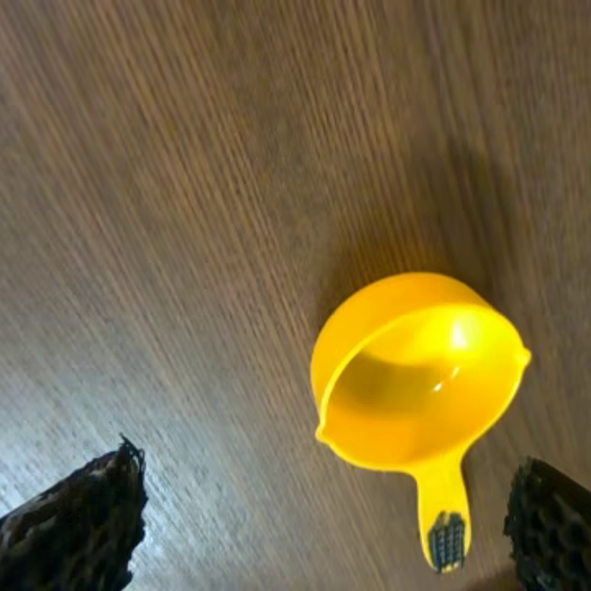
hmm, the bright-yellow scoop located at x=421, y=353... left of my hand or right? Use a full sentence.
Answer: For alignment with the bright-yellow scoop located at x=421, y=353, the direction of travel is right.
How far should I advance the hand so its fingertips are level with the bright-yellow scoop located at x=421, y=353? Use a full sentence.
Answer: Looking down the gripper's axis, the fingertips are behind the bright-yellow scoop located at x=421, y=353 by 8.9 cm.
